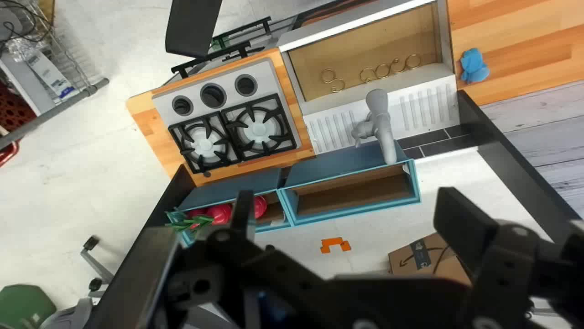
The stove near [256, 121] is how far from the blue toy near [475, 73]? Reply in plain English. I'd say 0.468 meters.
will need to grip the stove near [256, 121], how wide is it
Reply in plain English. Around 0.147 meters, I'd say.
Need depth of the stove near [256, 121] from the camera. Reply in plain English. I'd estimate 0.791 meters.
How far does the camera sit from the faucet? Reply in plain English. Depth: 0.532 meters.
